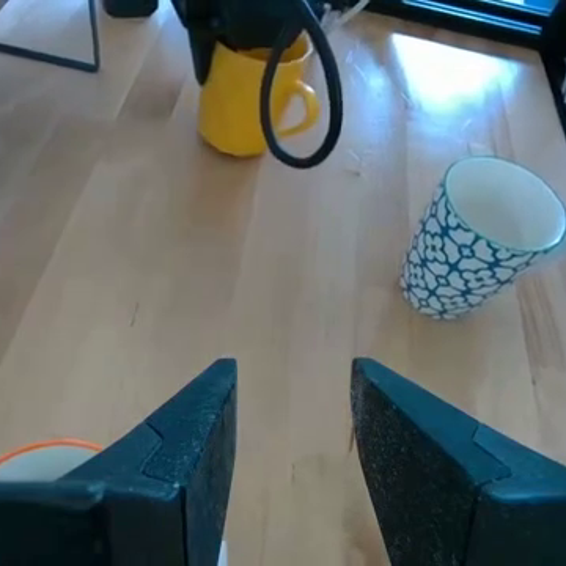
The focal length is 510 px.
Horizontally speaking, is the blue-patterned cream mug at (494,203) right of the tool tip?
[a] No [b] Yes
[b] Yes
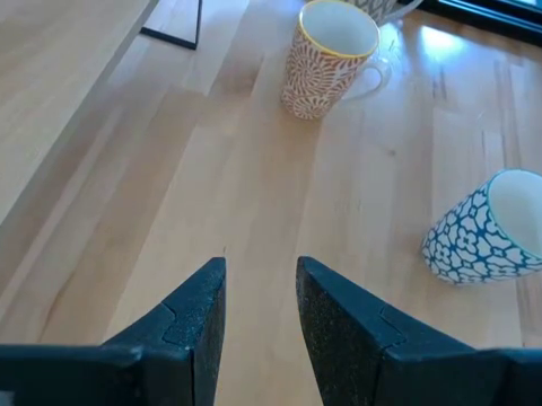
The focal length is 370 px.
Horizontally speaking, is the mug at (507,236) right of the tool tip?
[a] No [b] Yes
[b] Yes
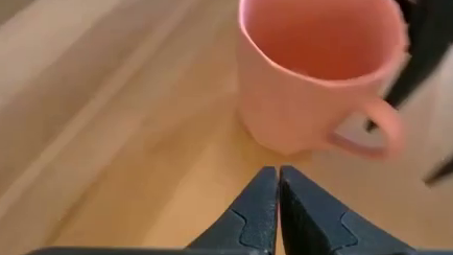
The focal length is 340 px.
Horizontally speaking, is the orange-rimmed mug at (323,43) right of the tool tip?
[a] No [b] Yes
[b] Yes
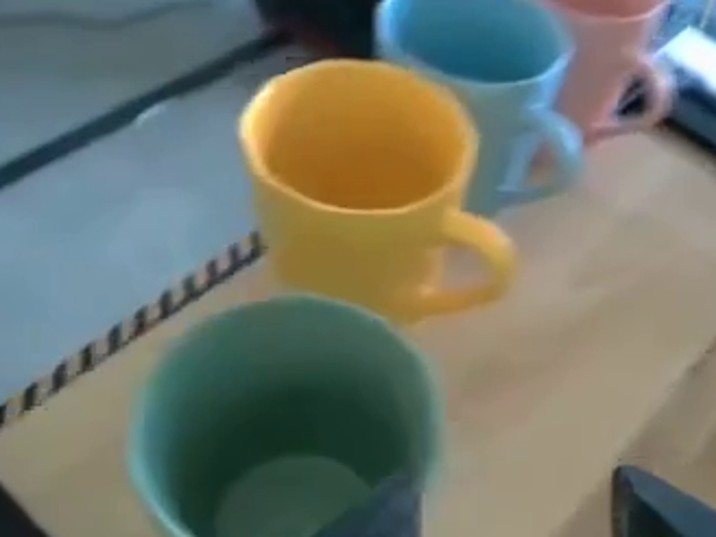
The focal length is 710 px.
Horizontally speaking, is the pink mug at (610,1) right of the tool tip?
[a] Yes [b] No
[a] Yes
